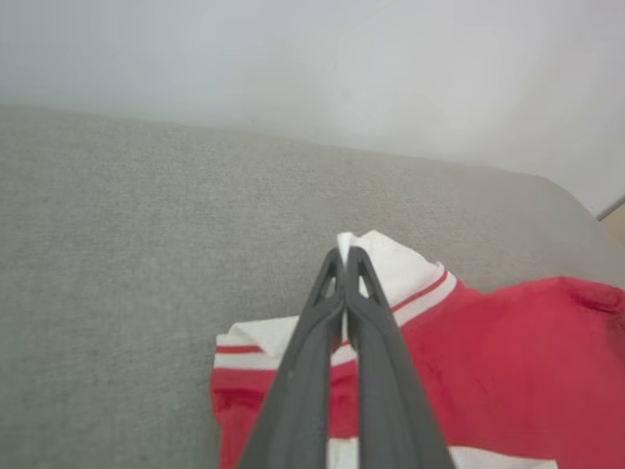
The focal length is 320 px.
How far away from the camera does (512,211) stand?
1.312 feet

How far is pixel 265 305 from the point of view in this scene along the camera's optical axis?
18.3cm

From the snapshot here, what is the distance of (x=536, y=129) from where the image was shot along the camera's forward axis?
635 millimetres

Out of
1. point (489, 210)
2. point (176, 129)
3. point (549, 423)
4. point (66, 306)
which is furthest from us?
point (489, 210)

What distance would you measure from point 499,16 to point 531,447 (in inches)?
21.53

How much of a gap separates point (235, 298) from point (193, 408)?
59mm

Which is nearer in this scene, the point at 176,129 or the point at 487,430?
the point at 487,430

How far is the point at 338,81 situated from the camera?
1.489 ft

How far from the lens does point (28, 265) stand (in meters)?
0.160

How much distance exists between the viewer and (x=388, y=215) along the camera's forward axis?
0.954 feet

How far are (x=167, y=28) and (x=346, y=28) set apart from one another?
20.9 cm

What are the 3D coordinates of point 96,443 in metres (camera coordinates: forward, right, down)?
(0.121, -0.083, 0.080)

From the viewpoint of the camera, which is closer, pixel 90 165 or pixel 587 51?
pixel 90 165

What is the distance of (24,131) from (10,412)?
0.652 ft

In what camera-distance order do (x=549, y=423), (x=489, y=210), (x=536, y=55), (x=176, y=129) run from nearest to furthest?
(x=549, y=423), (x=176, y=129), (x=489, y=210), (x=536, y=55)

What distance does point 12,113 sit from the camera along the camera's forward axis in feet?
0.804

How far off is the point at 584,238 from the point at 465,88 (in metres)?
0.307

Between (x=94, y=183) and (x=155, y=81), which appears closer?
(x=94, y=183)

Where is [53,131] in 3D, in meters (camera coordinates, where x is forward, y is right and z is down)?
(0.240, -0.187, -0.075)

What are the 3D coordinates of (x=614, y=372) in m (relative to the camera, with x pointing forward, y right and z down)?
(0.240, 0.267, 0.122)

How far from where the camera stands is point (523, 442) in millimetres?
174

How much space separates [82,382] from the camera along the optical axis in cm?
13.3

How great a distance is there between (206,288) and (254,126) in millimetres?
344
